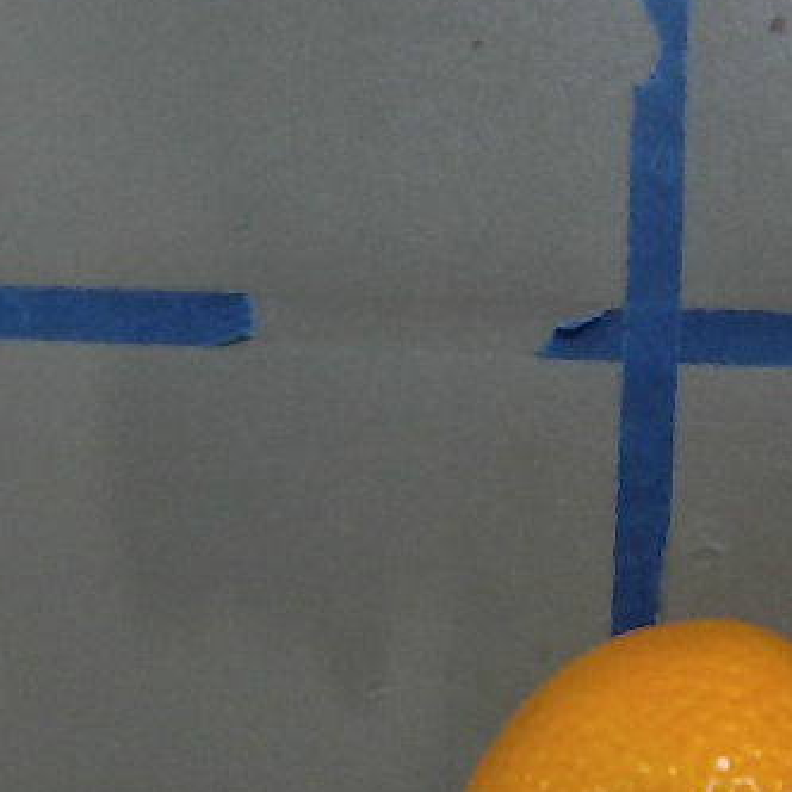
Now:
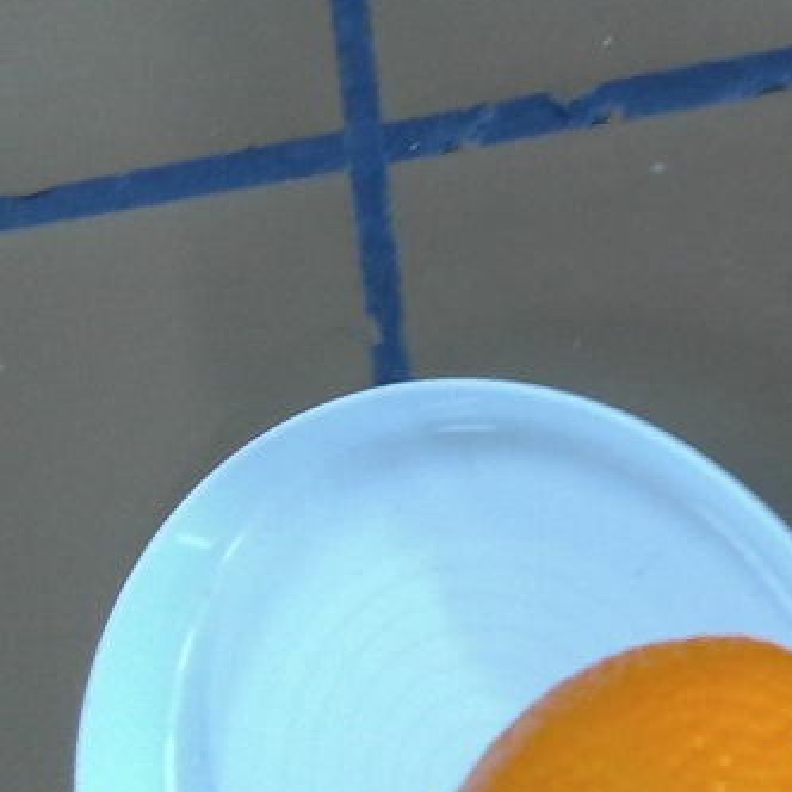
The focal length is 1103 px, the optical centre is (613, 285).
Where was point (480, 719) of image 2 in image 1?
out of view
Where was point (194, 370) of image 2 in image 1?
out of view
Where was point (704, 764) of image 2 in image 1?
moved
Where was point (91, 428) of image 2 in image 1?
out of view
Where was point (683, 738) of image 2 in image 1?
moved
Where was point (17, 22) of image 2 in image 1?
out of view
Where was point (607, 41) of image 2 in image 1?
out of view
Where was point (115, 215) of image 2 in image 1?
out of view
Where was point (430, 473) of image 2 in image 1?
out of view
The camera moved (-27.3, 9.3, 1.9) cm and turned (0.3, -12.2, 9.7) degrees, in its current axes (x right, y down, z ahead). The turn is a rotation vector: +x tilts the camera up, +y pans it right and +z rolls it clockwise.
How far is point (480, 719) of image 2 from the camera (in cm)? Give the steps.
Same point in image 1: out of view, so can't triangulate
Depth by eye ≈ 24.8 cm
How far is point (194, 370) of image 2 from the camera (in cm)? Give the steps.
Same point in image 1: out of view, so can't triangulate
Depth by eye ≈ 27.6 cm
